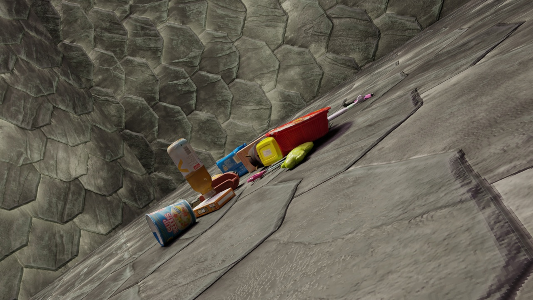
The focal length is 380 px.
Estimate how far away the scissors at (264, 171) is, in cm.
107.7
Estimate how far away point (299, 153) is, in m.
0.92
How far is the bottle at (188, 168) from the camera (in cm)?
111.9
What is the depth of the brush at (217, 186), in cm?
118.5
